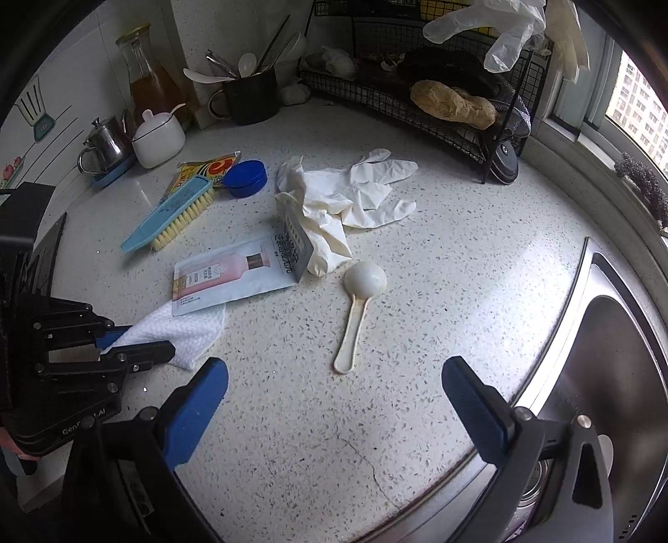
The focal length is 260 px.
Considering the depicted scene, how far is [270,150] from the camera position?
0.955 feet

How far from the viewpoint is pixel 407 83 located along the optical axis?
0.250 m

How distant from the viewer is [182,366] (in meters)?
0.156

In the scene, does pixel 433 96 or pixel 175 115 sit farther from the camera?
pixel 175 115

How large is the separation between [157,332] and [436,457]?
210 millimetres

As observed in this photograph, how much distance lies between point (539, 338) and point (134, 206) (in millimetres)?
491

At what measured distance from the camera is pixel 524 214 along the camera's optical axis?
220 millimetres

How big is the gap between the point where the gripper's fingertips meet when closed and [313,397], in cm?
4.1

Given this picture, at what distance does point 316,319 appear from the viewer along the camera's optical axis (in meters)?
0.173

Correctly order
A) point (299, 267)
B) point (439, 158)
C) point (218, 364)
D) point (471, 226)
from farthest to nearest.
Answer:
point (439, 158) > point (471, 226) > point (299, 267) > point (218, 364)

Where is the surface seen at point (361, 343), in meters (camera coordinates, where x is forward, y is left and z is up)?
(0.163, -0.017, -0.039)

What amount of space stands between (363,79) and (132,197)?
0.393 metres

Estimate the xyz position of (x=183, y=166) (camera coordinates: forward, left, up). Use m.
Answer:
(0.279, 0.213, 0.164)

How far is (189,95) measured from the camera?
321mm

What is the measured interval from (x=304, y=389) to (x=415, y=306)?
0.094 m

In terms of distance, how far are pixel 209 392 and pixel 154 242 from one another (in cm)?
19.4

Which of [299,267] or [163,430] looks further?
[299,267]

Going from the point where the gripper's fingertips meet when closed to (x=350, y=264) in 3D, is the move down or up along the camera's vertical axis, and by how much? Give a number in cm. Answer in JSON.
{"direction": "up", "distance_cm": 5.2}

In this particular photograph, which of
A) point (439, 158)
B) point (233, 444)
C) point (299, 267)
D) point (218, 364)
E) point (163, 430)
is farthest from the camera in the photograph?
point (439, 158)

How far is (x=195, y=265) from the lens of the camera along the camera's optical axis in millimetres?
201

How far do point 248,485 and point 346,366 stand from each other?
105mm

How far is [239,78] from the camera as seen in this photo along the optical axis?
306 mm

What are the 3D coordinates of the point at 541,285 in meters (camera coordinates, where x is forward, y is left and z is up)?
(0.176, -0.188, -0.001)

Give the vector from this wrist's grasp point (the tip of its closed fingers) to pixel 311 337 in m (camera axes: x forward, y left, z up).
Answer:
(0.038, 0.018, 0.001)

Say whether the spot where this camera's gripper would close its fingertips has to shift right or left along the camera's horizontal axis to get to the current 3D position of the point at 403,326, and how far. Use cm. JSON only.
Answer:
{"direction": "right", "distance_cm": 4.4}

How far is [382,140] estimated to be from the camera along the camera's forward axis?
0.291 metres

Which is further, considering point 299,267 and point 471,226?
point 471,226
